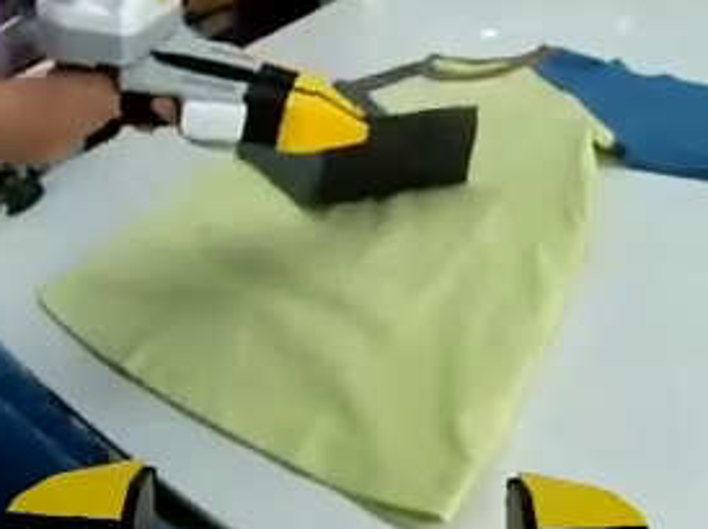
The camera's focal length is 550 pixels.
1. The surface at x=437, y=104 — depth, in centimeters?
approx. 45.6 centimeters
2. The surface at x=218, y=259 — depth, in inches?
approx. 13.9 inches
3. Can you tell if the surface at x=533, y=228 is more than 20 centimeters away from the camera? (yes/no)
yes
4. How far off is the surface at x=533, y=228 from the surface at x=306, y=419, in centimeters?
approx. 15.2 centimeters
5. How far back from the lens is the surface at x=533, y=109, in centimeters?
approx. 39.4 centimeters
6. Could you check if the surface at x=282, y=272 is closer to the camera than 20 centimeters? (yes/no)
no
